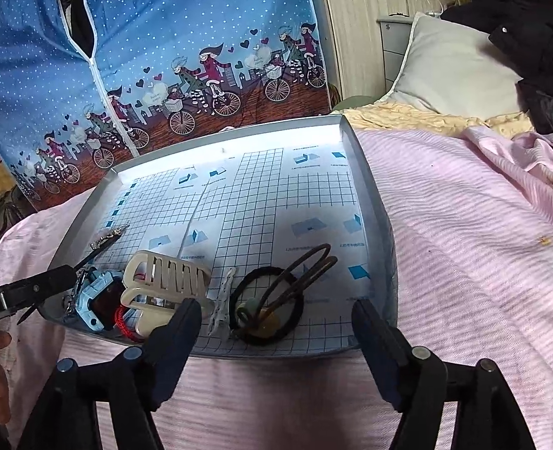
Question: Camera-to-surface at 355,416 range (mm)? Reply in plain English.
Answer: Around 102 mm.

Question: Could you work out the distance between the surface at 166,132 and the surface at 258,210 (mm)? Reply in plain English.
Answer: The distance is about 784 mm.

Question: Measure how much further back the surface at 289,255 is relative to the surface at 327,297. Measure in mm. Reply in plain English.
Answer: I'd say 30 mm.

